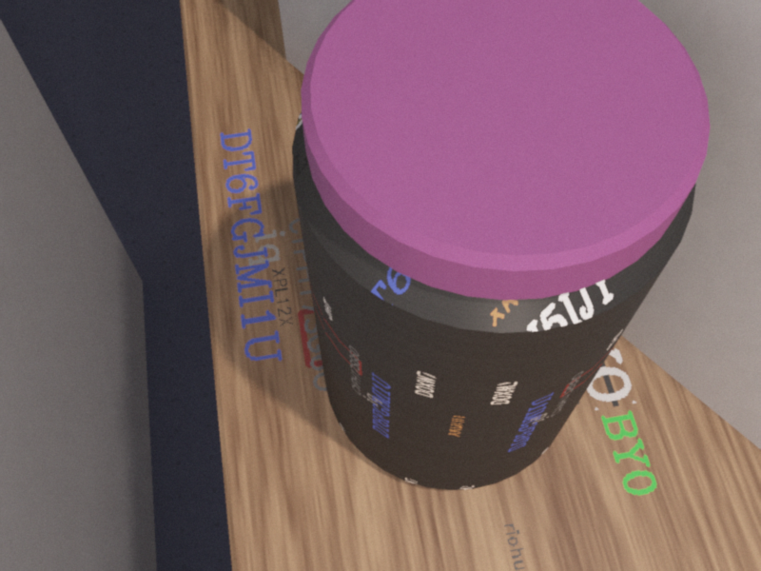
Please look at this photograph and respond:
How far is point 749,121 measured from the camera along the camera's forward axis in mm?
190

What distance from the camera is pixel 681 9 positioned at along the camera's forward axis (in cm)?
18.4

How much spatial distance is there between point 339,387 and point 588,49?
11.8 centimetres

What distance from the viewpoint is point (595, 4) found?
16.7 cm

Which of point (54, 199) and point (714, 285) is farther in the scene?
point (54, 199)

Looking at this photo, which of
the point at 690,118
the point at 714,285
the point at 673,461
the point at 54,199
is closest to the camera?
the point at 690,118

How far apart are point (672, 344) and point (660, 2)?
126mm

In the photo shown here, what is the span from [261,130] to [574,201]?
217 mm

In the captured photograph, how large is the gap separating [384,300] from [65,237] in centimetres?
70.7

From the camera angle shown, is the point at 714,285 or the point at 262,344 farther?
the point at 262,344

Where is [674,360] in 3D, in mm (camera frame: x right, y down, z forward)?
(102, 26, 277)

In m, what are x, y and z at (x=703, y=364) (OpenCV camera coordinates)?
(0.107, 0.026, 0.267)

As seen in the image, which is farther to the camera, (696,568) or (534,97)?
(696,568)

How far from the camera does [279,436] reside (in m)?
0.275

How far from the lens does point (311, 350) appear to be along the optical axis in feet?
0.951

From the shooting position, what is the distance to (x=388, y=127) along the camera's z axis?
0.498ft

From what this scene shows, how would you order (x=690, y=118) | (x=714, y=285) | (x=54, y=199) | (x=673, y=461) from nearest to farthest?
(x=690, y=118) → (x=714, y=285) → (x=673, y=461) → (x=54, y=199)

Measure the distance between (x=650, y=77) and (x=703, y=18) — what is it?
0.036m

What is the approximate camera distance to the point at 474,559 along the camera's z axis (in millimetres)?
256

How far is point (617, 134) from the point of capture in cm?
15.1

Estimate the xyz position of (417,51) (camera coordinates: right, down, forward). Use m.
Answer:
(0.007, -0.047, 0.161)

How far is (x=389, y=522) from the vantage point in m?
0.261
